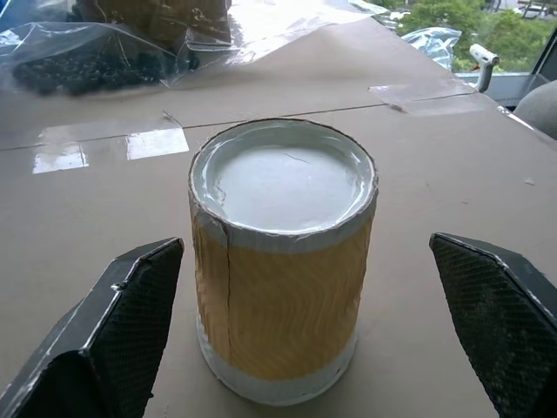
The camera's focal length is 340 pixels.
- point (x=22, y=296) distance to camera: 15 cm.
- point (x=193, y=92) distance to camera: 30 cm.
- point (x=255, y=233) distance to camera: 8 cm.
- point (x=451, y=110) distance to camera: 29 cm.
